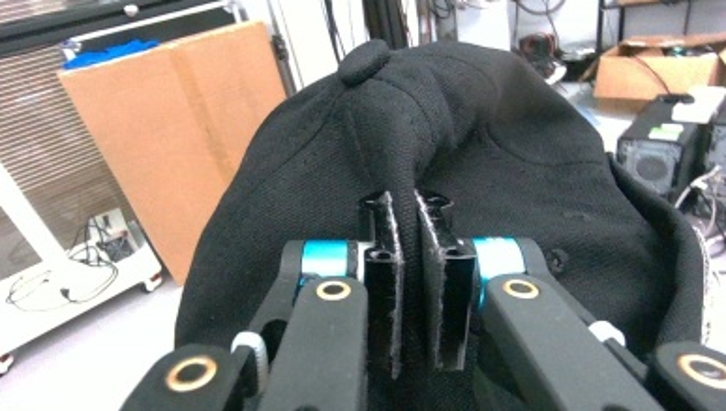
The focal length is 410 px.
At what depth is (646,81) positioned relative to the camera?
188.7 centimetres

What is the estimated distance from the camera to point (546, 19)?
2748 millimetres

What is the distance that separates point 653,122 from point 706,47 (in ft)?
2.962

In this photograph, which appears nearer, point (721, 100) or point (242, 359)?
point (242, 359)

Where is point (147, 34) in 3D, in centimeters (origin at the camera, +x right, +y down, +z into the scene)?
(-83.4, -66.0, 155.9)

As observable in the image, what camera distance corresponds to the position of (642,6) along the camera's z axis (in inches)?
95.31

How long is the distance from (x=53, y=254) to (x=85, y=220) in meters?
0.224

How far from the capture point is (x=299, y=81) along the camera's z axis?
172.4 centimetres

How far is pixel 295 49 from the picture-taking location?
1652 mm

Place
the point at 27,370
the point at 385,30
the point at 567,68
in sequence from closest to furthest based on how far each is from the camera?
the point at 385,30 < the point at 27,370 < the point at 567,68

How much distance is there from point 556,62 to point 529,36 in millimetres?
331

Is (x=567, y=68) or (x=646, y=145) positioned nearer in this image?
(x=646, y=145)

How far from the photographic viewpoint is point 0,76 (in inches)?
61.16

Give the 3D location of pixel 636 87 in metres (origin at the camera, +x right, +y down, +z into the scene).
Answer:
(1.293, -0.558, 1.931)

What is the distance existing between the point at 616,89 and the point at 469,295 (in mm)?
2352

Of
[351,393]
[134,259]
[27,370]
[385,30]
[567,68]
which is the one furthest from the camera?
[567,68]

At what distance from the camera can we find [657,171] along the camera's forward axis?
1203 millimetres

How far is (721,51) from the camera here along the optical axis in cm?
171.6

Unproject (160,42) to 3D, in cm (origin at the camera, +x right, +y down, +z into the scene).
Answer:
(-79.1, -63.7, 157.6)

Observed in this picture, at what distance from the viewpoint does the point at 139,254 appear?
6.336 feet

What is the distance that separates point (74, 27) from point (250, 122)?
905 millimetres

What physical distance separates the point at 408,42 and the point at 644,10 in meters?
2.152

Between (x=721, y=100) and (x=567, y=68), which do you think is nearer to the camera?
(x=721, y=100)
